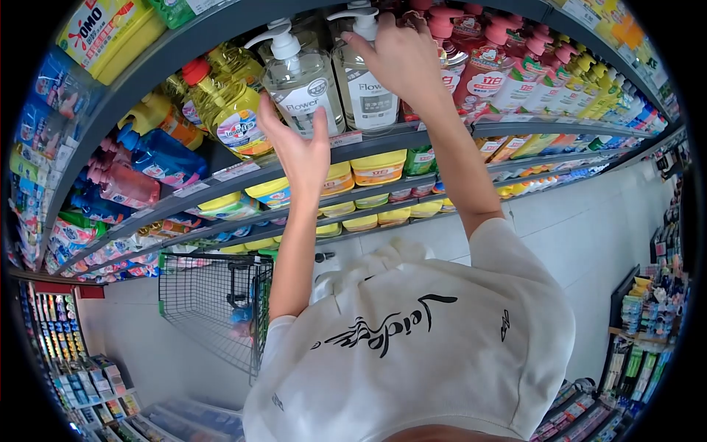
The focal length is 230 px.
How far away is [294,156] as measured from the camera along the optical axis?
0.26 meters

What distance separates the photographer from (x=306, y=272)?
0.36 meters

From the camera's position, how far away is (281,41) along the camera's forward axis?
196mm

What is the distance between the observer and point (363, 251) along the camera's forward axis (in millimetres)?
1456

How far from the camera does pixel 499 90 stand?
11.66 inches

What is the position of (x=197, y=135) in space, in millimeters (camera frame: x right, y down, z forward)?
(-368, -202, 414)

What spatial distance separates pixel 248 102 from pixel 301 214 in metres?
0.19

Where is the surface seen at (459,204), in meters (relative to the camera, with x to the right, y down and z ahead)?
(0.173, -0.027, 0.340)

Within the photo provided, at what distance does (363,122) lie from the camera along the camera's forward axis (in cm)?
35.9

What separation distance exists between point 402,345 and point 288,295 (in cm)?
20.4

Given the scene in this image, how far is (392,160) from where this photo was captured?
56.6 cm

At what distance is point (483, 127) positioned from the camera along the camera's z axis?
41.0 cm

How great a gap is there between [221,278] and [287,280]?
118.2 centimetres

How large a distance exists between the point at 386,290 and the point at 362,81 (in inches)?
13.62

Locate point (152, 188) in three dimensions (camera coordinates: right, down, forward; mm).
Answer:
(-547, -88, 429)

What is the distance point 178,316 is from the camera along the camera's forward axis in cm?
90.4
